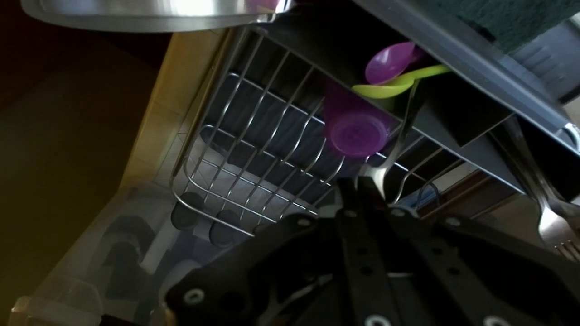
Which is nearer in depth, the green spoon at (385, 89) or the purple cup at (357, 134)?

the green spoon

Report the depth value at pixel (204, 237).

around 0.657 m

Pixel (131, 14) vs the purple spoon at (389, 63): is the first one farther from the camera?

nope

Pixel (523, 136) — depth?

around 0.291 m

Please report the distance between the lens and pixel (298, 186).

around 0.504 m

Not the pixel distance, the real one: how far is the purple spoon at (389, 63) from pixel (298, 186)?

around 0.304 m

